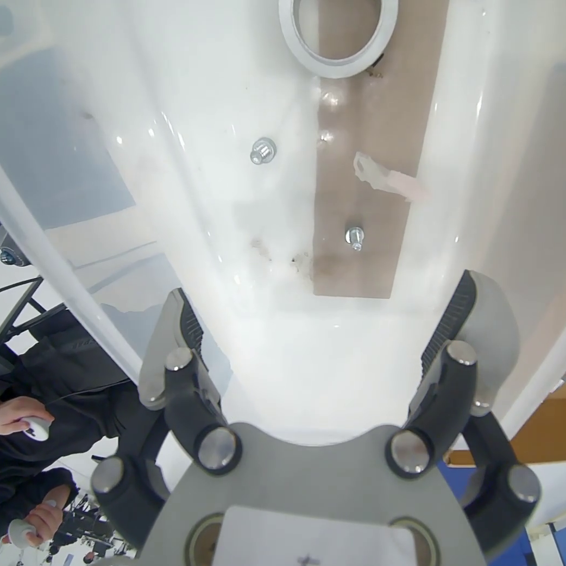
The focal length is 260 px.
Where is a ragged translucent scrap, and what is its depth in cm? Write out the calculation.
Position in the image: (389, 183)
Opposite edges: (353, 163), (423, 197)
Size in the image = √((423 − 353)² + (197 − 163)²) = 78 px
Physical size ≈ 4.9 cm
Depth = focal length × physical size / size in the image = 260 × 4.9 / 78 = 16.3 cm
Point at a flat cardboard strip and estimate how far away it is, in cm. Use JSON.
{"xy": [366, 106], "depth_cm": 13.5}
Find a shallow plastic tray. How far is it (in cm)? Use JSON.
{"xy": [214, 161], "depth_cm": 15.4}
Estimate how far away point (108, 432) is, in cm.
76.4
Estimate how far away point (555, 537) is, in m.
2.85
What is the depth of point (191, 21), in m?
0.12
